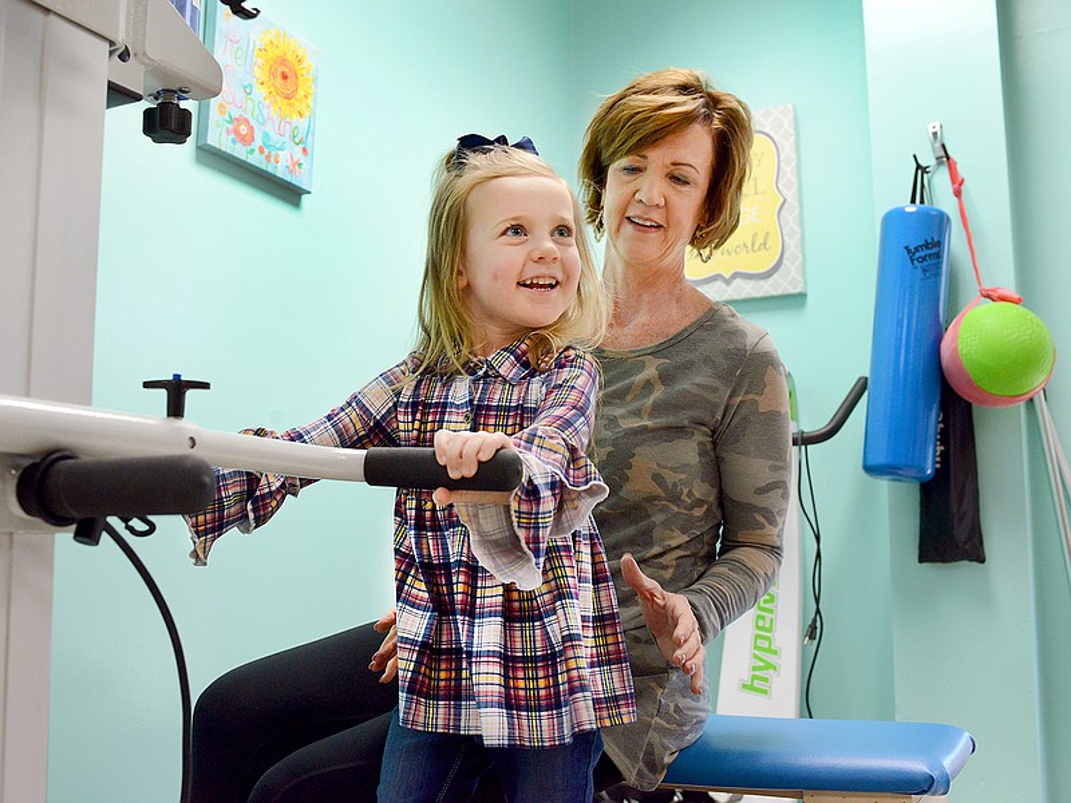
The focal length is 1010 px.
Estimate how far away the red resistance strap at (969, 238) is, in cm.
242.6
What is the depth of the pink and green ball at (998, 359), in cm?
218.9
